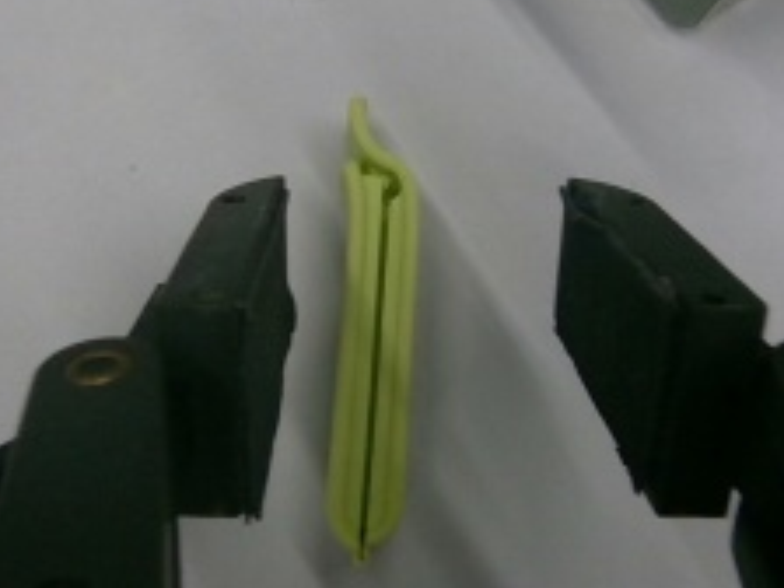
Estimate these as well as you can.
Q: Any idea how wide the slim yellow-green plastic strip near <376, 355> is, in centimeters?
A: Probably around 1.1 centimeters.
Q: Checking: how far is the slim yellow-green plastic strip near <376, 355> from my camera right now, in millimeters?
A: Roughly 114 millimeters from the viewpoint.
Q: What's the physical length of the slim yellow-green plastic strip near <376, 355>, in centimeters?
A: Roughly 6.1 centimeters.
